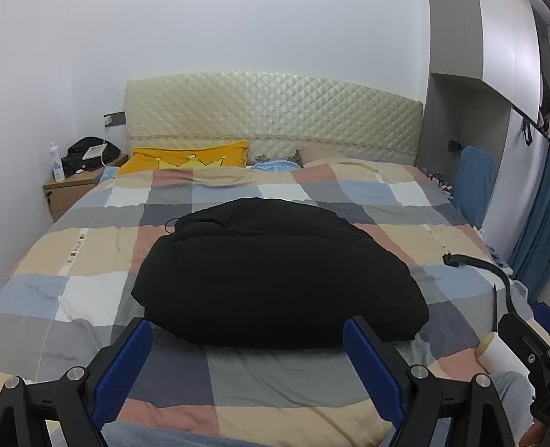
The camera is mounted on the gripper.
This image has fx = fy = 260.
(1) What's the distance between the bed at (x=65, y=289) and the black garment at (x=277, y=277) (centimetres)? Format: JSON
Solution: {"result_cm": 51.3}
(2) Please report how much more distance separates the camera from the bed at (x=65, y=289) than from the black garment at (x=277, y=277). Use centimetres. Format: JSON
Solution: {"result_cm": 6.0}
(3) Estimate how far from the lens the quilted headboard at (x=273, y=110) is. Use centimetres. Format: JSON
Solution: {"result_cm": 128.3}
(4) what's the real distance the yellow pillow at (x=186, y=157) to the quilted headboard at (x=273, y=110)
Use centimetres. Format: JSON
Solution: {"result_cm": 52.8}
